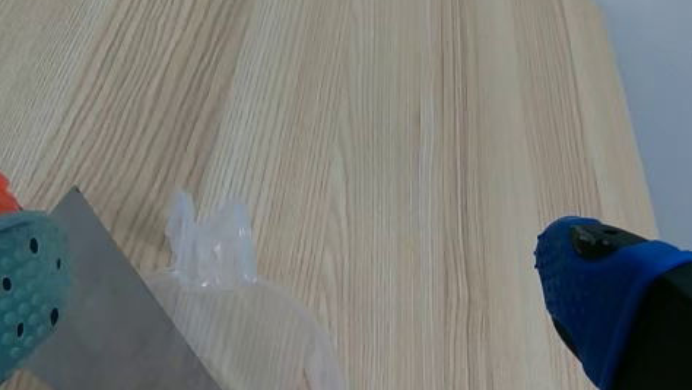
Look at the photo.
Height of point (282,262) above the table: 0.0 inches
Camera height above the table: 11.0 inches
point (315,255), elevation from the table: 0.0 inches
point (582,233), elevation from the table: 8.7 inches
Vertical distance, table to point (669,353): 9.0 inches
